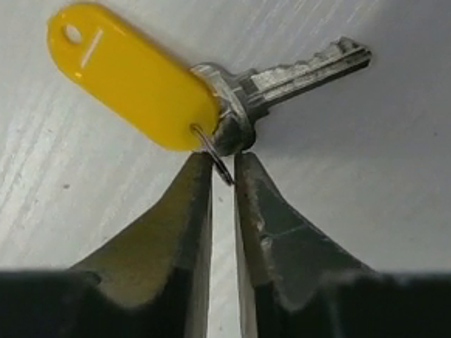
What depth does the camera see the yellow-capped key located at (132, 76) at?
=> 15.1 cm or so.
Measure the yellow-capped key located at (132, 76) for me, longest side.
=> It's about 4.9 cm long.
